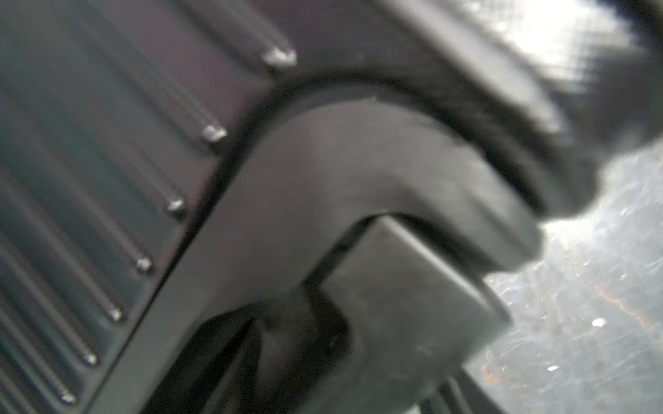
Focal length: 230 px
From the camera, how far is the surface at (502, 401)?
around 24.4 cm
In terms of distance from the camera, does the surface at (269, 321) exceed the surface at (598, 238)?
no
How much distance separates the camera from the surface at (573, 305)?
around 22.1 cm
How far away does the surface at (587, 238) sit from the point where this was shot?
around 21.2 cm
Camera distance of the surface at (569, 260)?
around 21.7 cm
